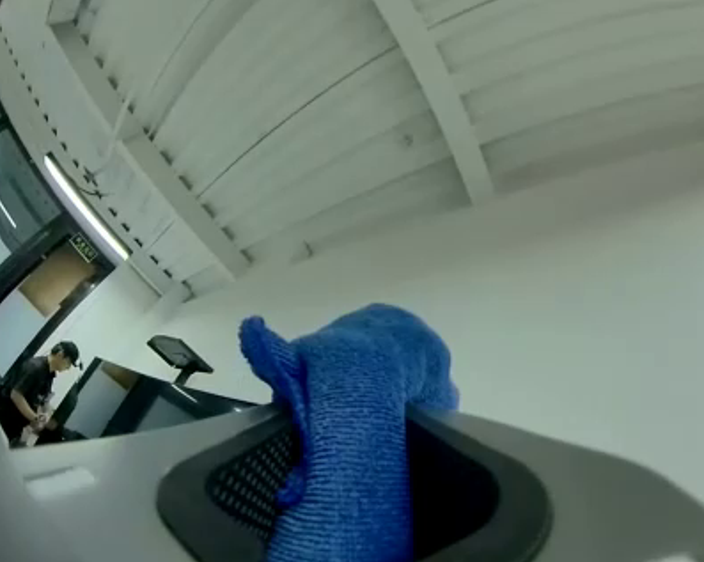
**How far away from the viewer does the cloth at 348,458 sit? Report lengths in inches.**
About 2.9 in

**Checking: how far is the surface at 302,98 from my camera right now? Report lengths in inches.**
About 43.7 in

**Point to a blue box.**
There isn't a blue box in this view.

